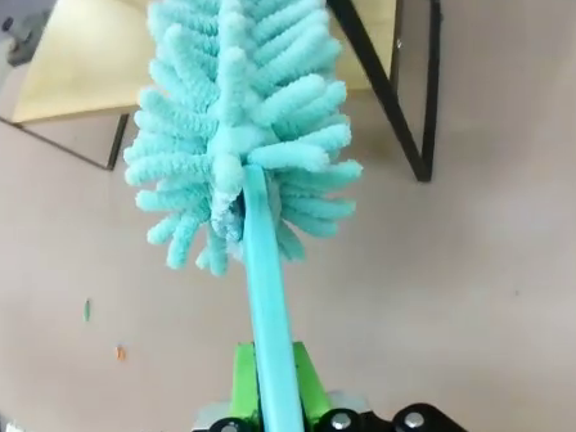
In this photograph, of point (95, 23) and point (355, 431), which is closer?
point (355, 431)

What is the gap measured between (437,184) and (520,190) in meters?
0.072

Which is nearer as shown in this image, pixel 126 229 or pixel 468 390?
pixel 468 390

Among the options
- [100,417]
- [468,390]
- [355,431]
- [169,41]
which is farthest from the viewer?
[100,417]

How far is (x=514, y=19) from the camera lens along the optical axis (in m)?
0.382

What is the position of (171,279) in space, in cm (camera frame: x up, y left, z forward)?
(-6.7, 12.3, 48.4)

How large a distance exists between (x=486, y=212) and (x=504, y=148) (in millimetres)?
58

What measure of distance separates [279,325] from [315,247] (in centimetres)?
31.6

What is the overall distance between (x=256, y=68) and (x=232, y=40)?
0.013 m

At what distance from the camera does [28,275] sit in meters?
0.615

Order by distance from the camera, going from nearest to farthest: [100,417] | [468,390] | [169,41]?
[169,41], [468,390], [100,417]

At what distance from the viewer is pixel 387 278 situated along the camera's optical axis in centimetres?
39.4

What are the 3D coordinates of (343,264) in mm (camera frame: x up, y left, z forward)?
(-43, -51, 417)

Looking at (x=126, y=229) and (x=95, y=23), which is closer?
(x=95, y=23)

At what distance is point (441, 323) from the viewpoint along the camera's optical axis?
36.1 cm

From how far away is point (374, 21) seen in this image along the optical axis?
0.239 metres

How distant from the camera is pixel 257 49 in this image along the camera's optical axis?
15.4cm

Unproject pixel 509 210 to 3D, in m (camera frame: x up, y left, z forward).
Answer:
(0.006, -0.181, 0.354)

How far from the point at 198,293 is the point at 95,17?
292 mm

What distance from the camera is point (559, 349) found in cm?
30.6

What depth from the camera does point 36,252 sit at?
0.618 metres

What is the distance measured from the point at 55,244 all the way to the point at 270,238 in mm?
561

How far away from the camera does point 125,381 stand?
0.484m
